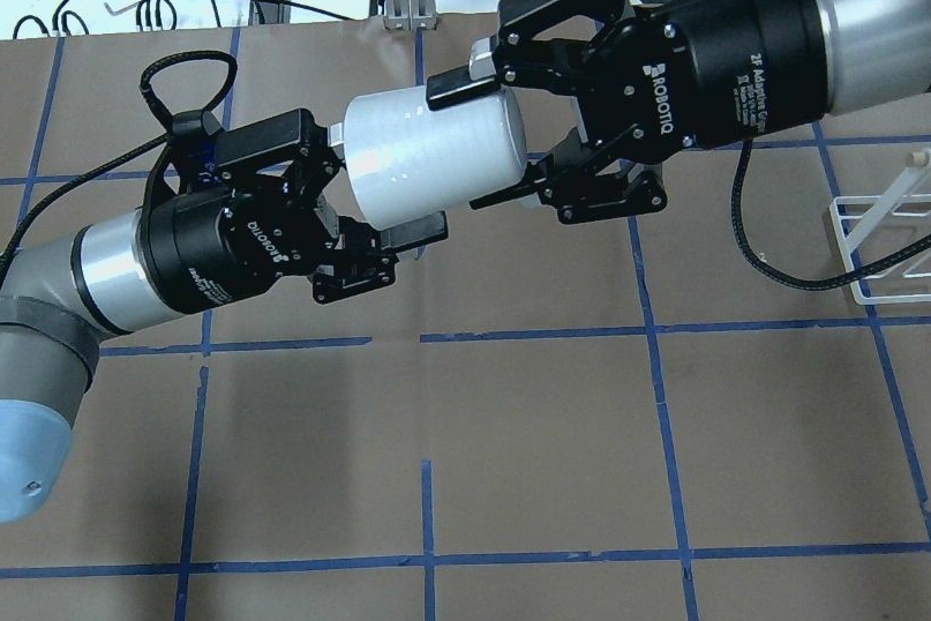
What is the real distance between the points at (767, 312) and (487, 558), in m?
0.41
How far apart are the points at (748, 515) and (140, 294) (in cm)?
60.7
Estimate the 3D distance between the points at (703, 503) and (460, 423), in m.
0.25
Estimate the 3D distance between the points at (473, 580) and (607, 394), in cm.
23.8
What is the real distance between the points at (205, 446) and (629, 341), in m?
0.46
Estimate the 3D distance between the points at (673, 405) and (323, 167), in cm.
52.6
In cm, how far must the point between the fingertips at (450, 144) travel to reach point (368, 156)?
5.0
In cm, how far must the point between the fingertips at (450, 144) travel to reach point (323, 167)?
7.3
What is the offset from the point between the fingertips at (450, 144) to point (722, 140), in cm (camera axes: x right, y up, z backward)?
12.9, -1.0, 5.0
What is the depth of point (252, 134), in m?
0.46
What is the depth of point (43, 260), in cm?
51.8
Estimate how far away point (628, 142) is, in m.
0.41
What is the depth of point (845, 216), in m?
0.90
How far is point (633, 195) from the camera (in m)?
0.44
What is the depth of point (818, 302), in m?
0.87
